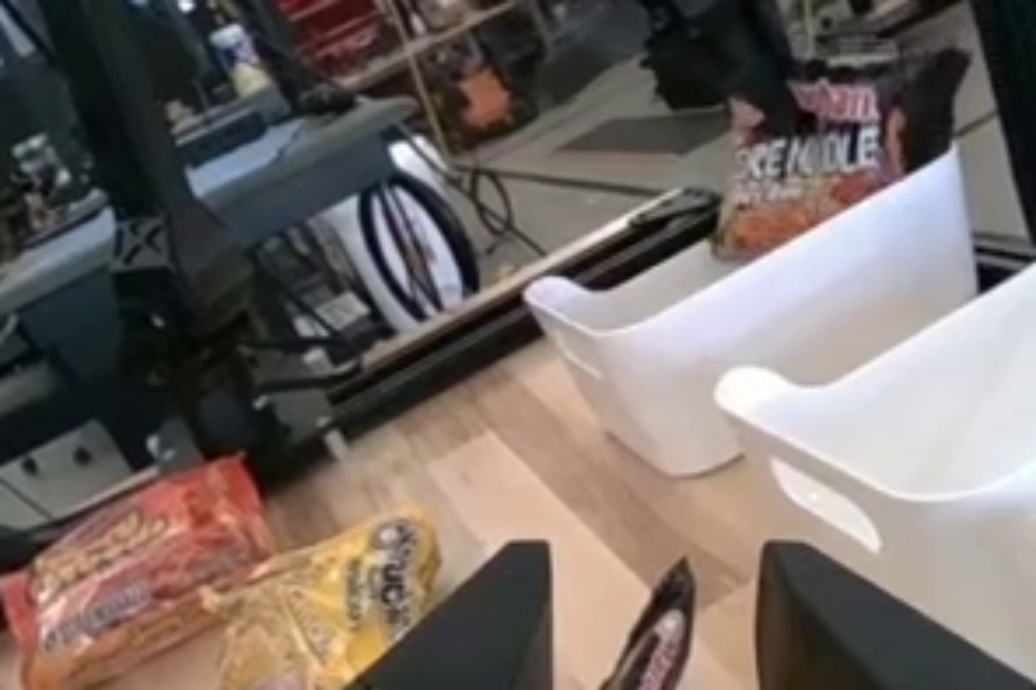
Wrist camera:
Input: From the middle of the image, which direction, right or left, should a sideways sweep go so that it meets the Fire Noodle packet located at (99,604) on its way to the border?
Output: left
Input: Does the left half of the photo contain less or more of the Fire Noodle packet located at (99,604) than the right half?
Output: more
